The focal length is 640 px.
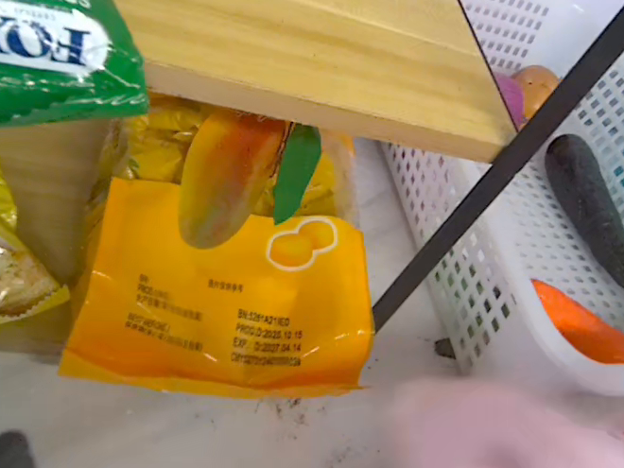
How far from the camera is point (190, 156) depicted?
0.30 meters

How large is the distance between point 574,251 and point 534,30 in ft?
0.65

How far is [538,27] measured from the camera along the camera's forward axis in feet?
1.86

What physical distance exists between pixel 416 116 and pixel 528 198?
0.34 meters

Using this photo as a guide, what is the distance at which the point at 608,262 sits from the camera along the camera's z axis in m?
0.49

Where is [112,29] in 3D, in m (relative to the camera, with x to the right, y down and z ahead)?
(-0.050, -0.049, 0.159)

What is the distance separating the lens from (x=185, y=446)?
1.045ft

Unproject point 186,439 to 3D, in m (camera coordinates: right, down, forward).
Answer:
(-0.056, 0.084, 0.320)

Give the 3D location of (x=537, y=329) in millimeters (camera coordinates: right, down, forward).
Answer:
(104, 38, 298)

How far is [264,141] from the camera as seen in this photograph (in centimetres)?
32.9

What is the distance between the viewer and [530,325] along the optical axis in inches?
11.82

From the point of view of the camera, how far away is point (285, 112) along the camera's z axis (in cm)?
21.3

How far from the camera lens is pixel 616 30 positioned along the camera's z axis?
0.20 m

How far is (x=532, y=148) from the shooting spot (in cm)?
23.8

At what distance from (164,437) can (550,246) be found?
32.2 centimetres

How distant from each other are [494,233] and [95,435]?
203 mm
